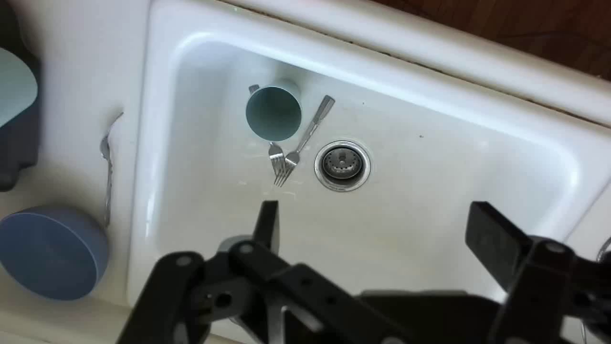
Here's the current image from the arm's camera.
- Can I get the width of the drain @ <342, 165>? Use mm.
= 86
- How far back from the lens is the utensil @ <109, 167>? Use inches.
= 21.5
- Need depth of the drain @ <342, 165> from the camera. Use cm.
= 55.1
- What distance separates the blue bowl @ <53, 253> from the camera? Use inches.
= 24.3
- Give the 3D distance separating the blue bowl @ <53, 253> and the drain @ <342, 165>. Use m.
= 0.529
